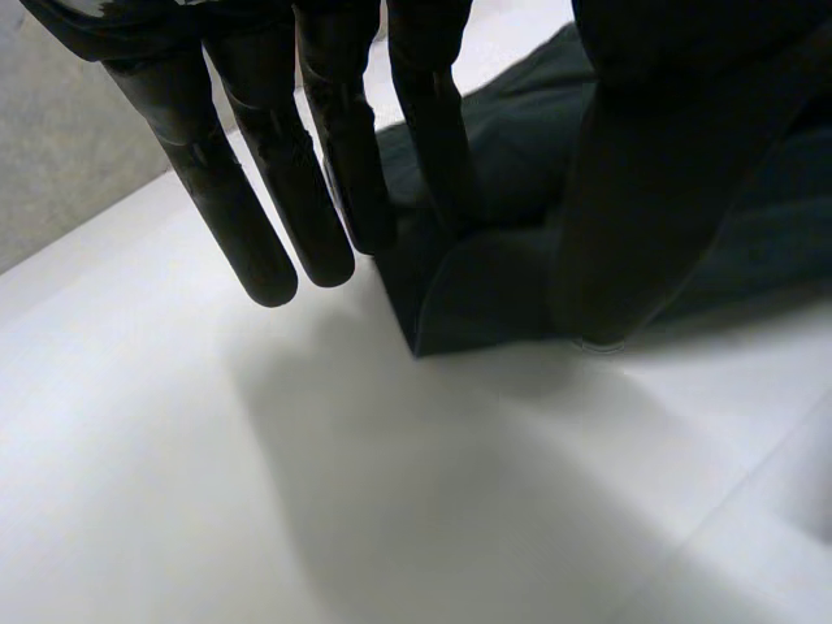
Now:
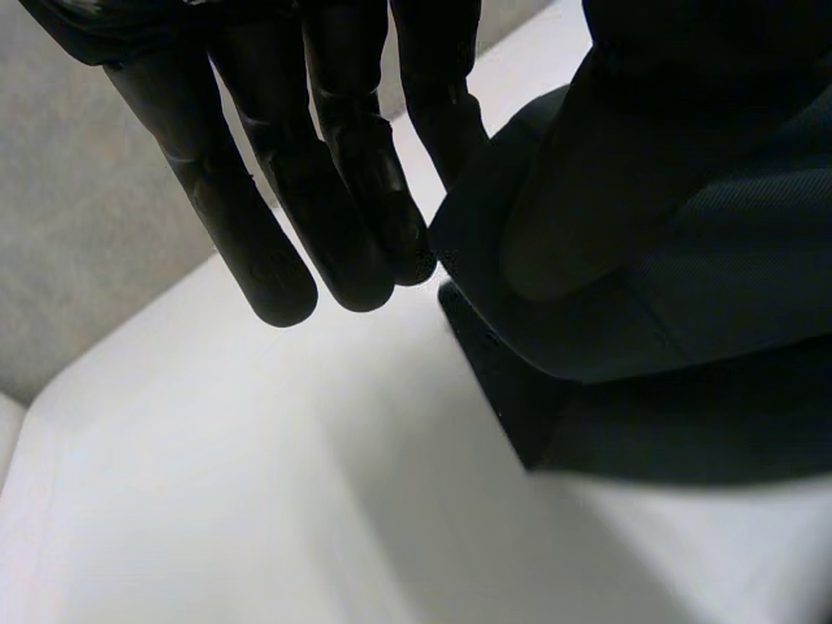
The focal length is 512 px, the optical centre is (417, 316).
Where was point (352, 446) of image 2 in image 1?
[209, 371]
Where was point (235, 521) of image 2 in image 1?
[35, 480]
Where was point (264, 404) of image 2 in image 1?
[111, 343]
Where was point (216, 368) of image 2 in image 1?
[66, 316]
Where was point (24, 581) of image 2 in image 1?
out of view
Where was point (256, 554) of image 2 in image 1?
[51, 517]
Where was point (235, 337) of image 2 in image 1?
[98, 282]
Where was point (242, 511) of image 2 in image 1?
[48, 466]
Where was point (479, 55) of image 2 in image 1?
hidden
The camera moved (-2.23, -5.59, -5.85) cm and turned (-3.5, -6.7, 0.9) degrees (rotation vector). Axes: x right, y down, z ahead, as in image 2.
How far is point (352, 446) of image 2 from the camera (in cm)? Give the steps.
Match in image 1: (209, 371)
Lens distortion: small
With the camera's turn undone = (209, 371) rotated by (3.5, 6.7, -0.9) degrees = (277, 341)
Parallax in y = 341 - 446 = -105 px
Pixels from centre = 341 - 316 = 25 px
Depth = (focal length * move down - pixels from centre * move ahead) / parallax = (512 * (-5.59) - 25 * (-5.85)) / (-105) = (-2862.08 - (-146.25)) / (-105) = -2715.83 / (-105) = 25.9 cm
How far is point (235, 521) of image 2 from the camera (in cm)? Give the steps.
Match in image 1: (35, 480)
Lens distortion: small
With the camera's turn undone = (35, 480) rotated by (3.5, 6.7, -0.9) degrees = (128, 440)
Parallax in x = 128 - 235 = -107 px
Pixels from centre = 128 - 417 = -289 px
Depth = (focal length * move right - pixels from centre * move ahead) / parallax = (512 * (-2.23) - (-289) * (-5.85)) / (-107) = (-1141.76 - 1690.65) / (-107) = -2832.41 / (-107) = 26.5 cm
